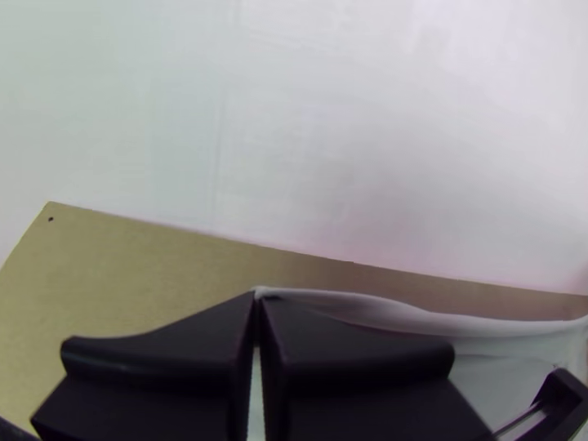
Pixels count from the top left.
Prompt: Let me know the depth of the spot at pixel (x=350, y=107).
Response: approximately 20.5cm

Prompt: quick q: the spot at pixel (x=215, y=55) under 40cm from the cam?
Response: yes

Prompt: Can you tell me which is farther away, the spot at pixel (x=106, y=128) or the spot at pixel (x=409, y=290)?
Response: the spot at pixel (x=409, y=290)

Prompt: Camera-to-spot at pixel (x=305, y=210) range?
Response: approximately 27.1cm

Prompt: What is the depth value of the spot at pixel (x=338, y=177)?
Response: approximately 24.7cm

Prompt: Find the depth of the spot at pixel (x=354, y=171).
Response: approximately 24.3cm

